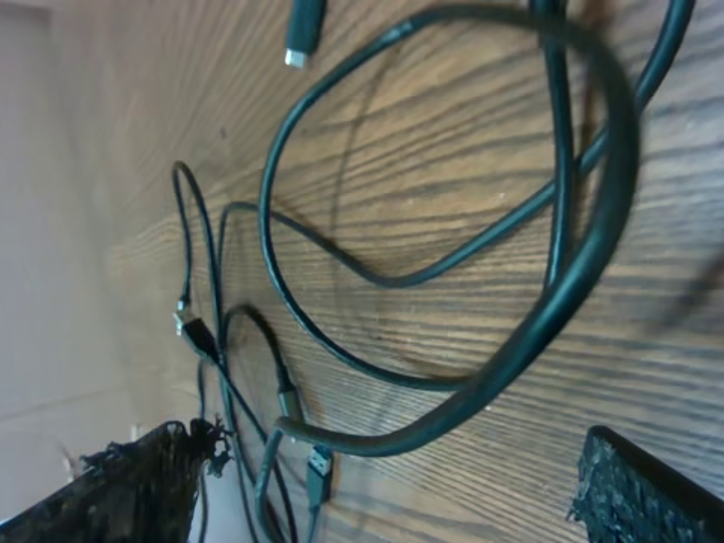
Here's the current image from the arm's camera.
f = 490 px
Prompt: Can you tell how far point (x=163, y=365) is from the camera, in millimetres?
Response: About 581 mm from the camera.

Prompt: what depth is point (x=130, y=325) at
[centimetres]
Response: Roughly 70.9 cm from the viewpoint.

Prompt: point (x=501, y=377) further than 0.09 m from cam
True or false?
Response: False.

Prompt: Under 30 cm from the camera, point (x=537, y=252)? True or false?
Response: True.

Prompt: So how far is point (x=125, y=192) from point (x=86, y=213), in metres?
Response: Around 0.350 m, point to point.

